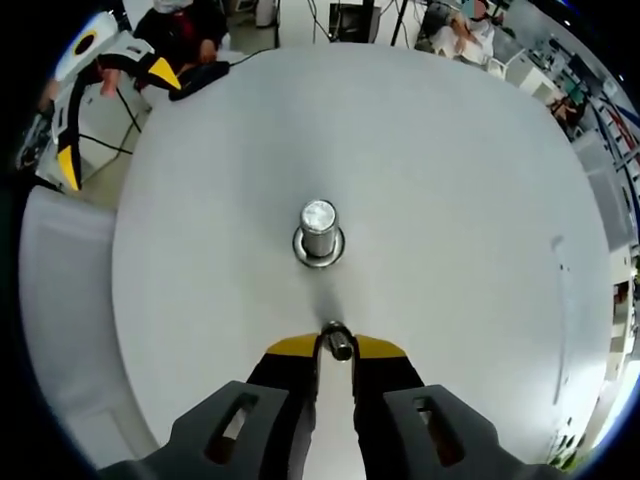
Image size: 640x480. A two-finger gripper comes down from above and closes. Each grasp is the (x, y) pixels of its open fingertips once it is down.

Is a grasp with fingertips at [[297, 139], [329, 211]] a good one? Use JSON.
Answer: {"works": false, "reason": "finger_hits_object"}

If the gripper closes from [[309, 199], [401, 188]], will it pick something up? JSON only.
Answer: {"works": false, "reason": "slips"}

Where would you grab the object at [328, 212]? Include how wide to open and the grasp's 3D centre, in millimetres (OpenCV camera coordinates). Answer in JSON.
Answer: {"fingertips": [[286, 238], [353, 235]], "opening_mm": 40, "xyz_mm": [-5, -5, 127]}

